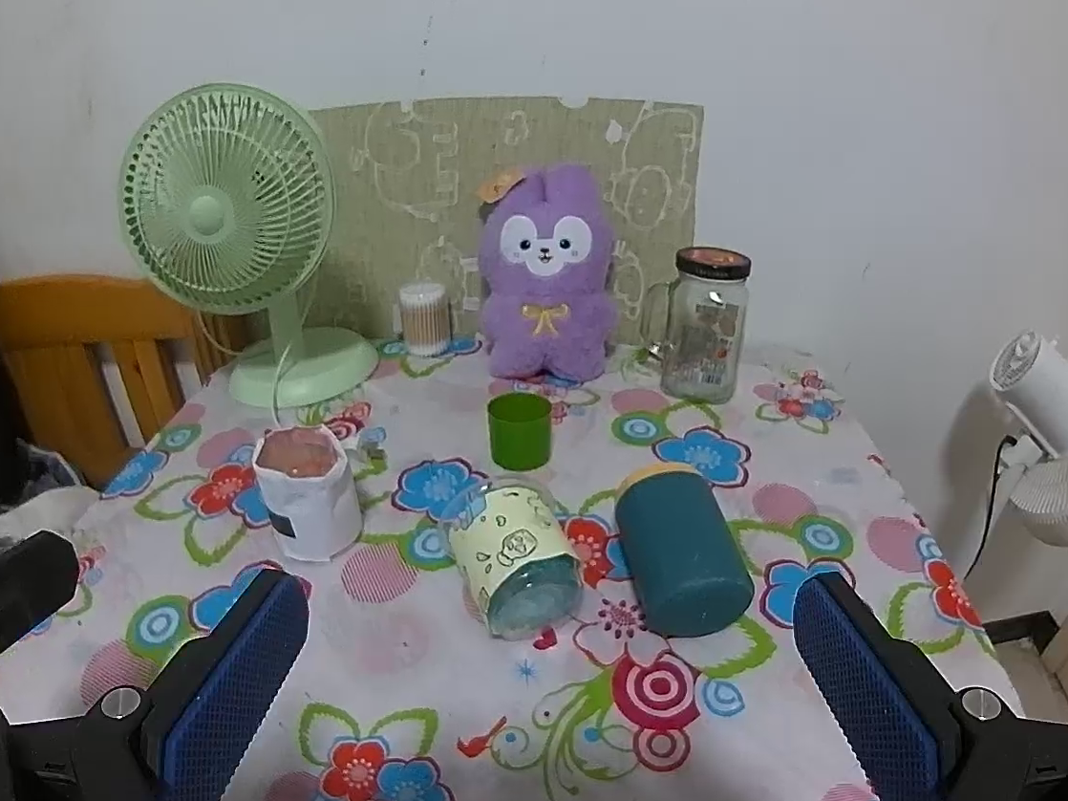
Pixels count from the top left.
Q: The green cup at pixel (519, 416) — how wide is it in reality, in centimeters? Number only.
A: 5
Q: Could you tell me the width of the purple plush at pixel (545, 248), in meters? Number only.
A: 0.13
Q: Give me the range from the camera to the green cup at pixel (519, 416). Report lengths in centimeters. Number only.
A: 49
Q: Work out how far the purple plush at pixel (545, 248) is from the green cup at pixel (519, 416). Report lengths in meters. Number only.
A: 0.18
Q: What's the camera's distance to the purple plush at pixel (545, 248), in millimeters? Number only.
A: 568
